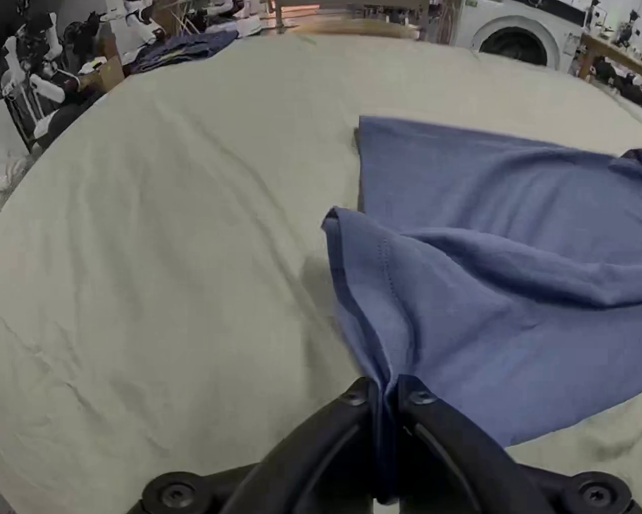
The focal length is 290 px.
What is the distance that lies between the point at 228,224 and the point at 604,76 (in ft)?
18.59

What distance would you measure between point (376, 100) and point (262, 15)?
3.88 meters

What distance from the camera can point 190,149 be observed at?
1.079ft

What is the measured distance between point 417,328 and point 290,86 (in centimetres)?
43.4

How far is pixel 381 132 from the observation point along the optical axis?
12.00 inches

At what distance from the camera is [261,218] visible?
0.25 m

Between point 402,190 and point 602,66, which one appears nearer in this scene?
point 402,190

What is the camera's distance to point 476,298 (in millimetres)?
159

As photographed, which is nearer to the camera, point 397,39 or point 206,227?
point 206,227

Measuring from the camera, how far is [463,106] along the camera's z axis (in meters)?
0.37

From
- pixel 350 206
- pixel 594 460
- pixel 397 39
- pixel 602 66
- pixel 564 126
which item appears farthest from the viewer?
pixel 602 66

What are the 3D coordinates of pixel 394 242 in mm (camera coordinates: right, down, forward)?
(43, -8, 166)

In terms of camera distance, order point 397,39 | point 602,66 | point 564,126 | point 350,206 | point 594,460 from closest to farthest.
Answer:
point 594,460 < point 350,206 < point 564,126 < point 397,39 < point 602,66

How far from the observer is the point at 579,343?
13.9cm

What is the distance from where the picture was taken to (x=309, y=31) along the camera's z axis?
1.30 m

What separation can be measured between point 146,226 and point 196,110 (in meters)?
0.24

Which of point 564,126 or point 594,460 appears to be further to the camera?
point 564,126

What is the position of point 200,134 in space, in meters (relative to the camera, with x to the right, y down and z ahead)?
(-0.169, -0.161, 0.350)

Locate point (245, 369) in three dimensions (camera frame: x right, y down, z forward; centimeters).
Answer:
(-5.2, 7.3, 18.1)

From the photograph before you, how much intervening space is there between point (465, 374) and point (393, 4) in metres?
1.47

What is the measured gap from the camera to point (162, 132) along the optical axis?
14.53 inches

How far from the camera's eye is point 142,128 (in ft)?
1.28

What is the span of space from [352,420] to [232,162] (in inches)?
11.43
